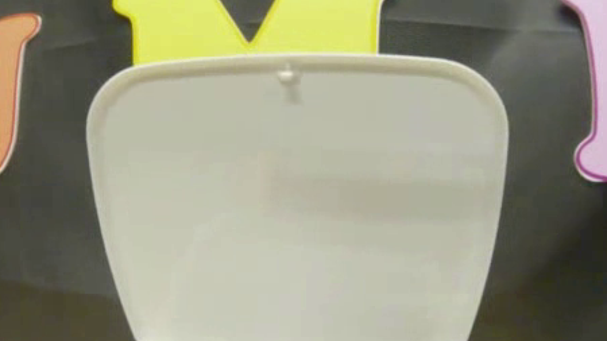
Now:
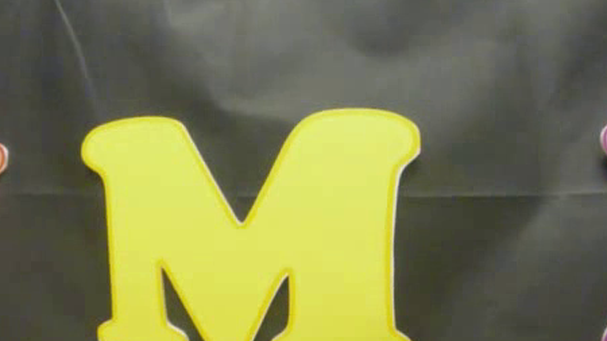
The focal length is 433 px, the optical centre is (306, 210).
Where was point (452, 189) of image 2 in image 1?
[426, 17]
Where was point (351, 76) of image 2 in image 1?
out of view
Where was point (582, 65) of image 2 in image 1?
out of view
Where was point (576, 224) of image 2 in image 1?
[538, 51]
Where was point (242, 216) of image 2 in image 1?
[250, 37]
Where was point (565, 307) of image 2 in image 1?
[535, 123]
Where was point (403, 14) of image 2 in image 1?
out of view
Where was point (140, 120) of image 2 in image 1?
out of view
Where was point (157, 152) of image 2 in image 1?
out of view
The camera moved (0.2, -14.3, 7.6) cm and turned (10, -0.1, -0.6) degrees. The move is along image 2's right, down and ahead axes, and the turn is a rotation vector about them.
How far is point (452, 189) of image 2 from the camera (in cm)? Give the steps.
Same point in image 1: (426, 17)
Lens distortion: too large to triangulate
Depth ≈ 38.9 cm
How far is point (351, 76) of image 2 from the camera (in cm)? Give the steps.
Same point in image 1: out of view, so can't triangulate
Depth ≈ 40.0 cm
